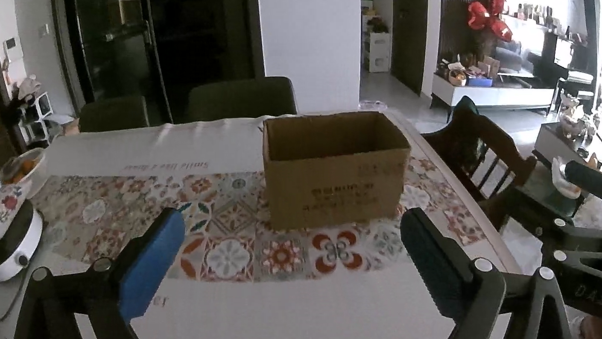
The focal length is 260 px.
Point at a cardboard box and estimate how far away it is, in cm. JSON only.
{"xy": [332, 169], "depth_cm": 38.5}
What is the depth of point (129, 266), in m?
0.068
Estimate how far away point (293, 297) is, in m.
0.334
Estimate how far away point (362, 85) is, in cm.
327.1
